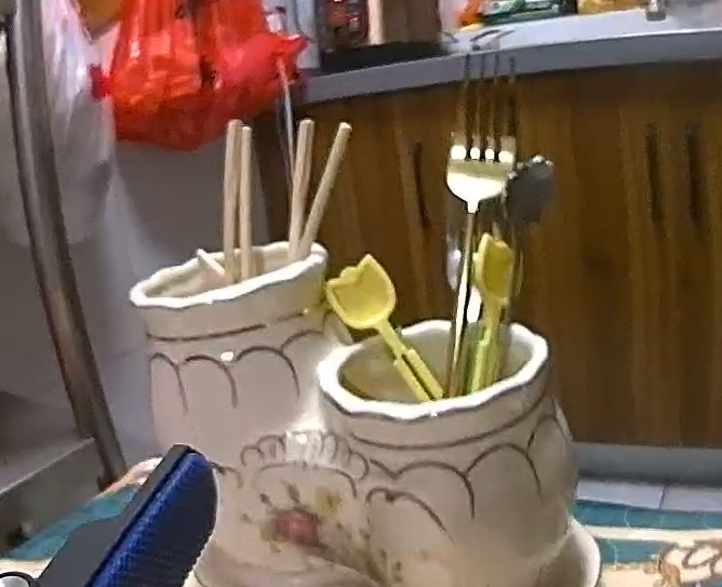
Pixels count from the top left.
1. Which is the more distant of pixel <30, 107> and pixel <577, 96>?
The more distant is pixel <577, 96>.
2. Along the viewing direction, how far away is pixel <553, 4>?
I'd say 59.9in.
3. Along the camera's optical axis, how much farther is pixel <587, 478> than pixel <241, 435>?
37.5in farther.
